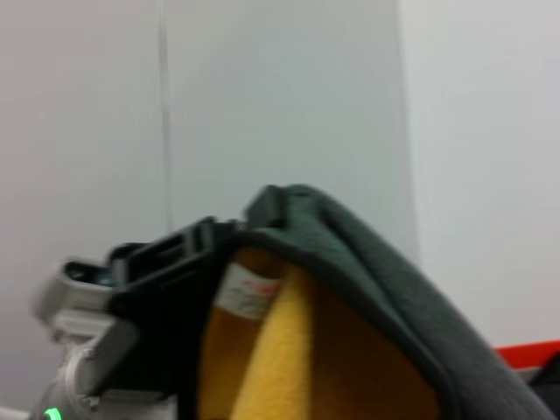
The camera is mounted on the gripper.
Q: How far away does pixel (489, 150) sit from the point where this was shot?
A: That's 70.7 cm.
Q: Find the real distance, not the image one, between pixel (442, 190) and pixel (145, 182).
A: The distance is about 42.4 cm.
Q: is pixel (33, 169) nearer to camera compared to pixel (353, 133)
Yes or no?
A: Yes
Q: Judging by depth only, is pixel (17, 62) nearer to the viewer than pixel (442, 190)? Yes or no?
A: Yes
